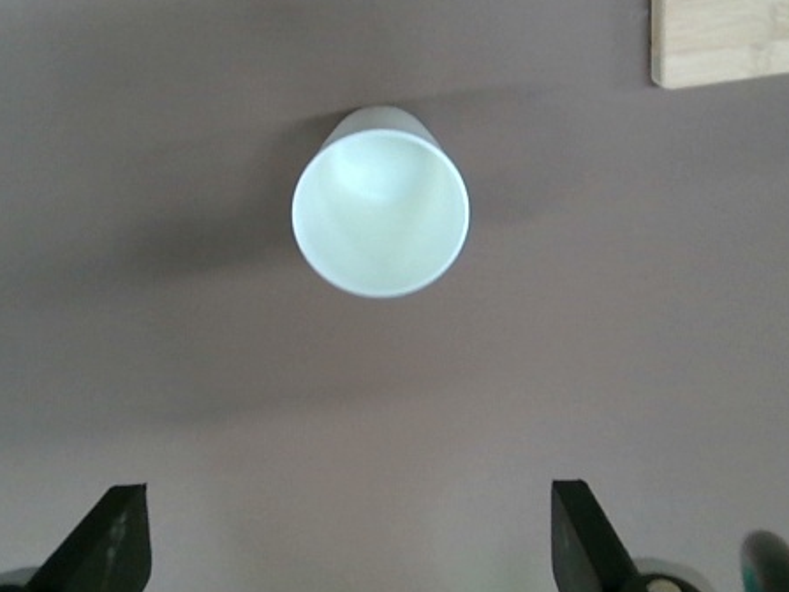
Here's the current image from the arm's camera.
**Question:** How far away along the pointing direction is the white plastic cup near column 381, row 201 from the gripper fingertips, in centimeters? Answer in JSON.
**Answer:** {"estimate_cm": 20.8}

